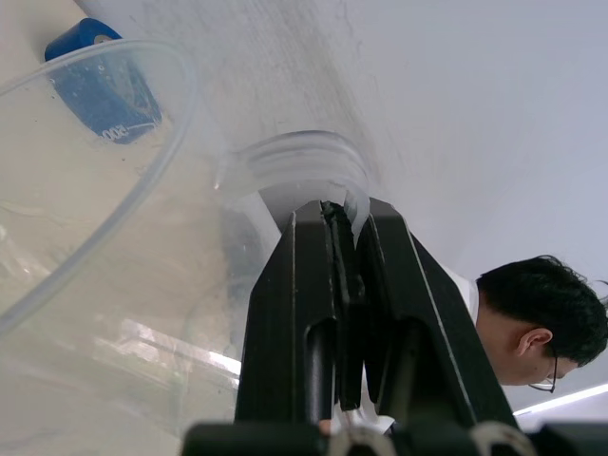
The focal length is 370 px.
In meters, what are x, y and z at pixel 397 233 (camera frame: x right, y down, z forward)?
(0.018, 0.001, 0.069)

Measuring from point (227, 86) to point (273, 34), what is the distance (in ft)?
0.348

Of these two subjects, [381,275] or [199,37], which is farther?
[199,37]

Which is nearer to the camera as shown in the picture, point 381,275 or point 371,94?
point 381,275

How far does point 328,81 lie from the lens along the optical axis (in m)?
0.614

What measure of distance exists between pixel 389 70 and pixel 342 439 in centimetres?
64.4

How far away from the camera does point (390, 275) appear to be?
62 mm

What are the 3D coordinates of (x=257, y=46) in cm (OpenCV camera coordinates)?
(-6.8, -27.0, 55.3)

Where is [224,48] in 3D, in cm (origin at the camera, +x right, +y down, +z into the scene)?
(-11.6, -26.2, 54.5)

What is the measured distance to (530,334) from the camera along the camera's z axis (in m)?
0.789

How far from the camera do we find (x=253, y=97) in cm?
60.8

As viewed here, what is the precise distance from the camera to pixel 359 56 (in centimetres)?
58.9

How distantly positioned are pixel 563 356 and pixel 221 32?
92.1 centimetres

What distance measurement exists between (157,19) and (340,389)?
0.571 meters

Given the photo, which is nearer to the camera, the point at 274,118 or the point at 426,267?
the point at 426,267

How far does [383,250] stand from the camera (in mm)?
66

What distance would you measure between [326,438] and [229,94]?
0.608 metres

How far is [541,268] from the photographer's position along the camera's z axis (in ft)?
2.643

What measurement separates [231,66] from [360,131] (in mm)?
261

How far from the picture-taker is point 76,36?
12.68 inches

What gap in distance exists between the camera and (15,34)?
0.994ft
